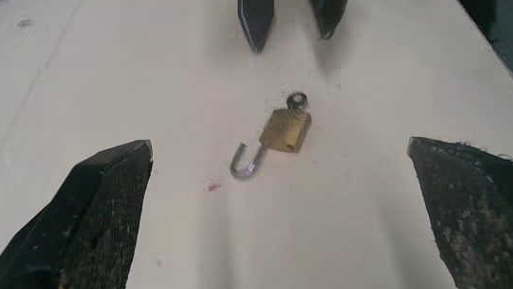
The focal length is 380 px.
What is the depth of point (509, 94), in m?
0.182
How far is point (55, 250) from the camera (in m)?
0.057
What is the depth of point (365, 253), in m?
0.159
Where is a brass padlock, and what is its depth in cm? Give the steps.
Pixel: (284, 133)
Endpoints: (239, 177), (305, 112)
Span in pixels = sqrt((305 - 239)^2 + (177 - 112)^2) = 93 px
True span ≈ 5.3 cm
Distance = focal length * true span / span in pixels = 380 * 5.3 / 93 = 21.7 cm
